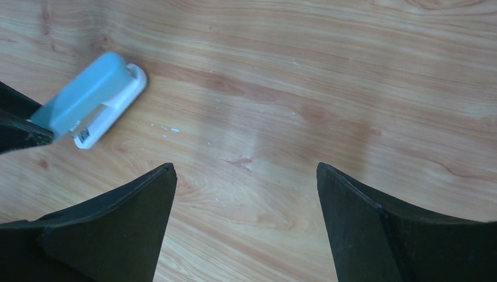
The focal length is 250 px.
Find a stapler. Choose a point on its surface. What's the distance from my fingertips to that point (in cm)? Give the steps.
Where the fingertips would meet: pixel (235, 170), depth ≈ 14.9 cm
Stapler: pixel (81, 111), depth ≈ 22.4 cm
Forward = object depth − fingertip depth = 22.4 − 14.9 = 7.5 cm
Right of the fingertips ≈ -14.1 cm
Down from the fingertips ≈ -4.3 cm
Total distance = √(forward² + right² + down²) = √(7.5² + (-14.1)² + (-4.3)²) = 16.5 cm
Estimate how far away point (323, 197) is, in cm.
13.6
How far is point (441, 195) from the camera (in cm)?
18.0
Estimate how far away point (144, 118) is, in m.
0.256
